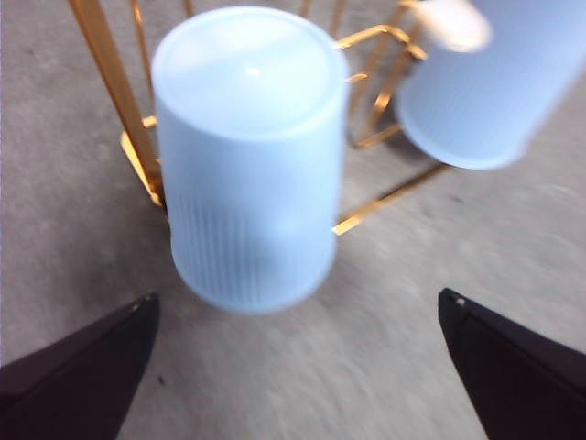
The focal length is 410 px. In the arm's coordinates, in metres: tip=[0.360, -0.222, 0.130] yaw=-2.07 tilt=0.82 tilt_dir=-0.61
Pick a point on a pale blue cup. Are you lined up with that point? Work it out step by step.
Pale blue cup: at (251, 89)
Going straight down, the gripper lands at: (276, 357)
Error right in the picture ≈ -0.018 m
Error up in the picture ≈ 0.053 m
Picture right, in the arm's axes = (cos(yaw), sin(yaw)) = (cos(-2.07), sin(-2.07)) = (-0.479, -0.878)
Picture up, in the arm's axes = (-sin(yaw), cos(yaw)) = (0.878, -0.479)
Move = error right × picture right + error up × picture up = -0.018 × (-0.479, -0.878) + 0.053 × (0.878, -0.479) = (0.055, -0.010) m
New position = tip + move = (0.360, -0.222) + (0.055, -0.010) = (0.415, -0.232) m
Distance to move = √(0.055² + (-0.010)²) = 0.056 m
Lined up (within 0.02 m)? 0.056 ≥ 0.02, so no
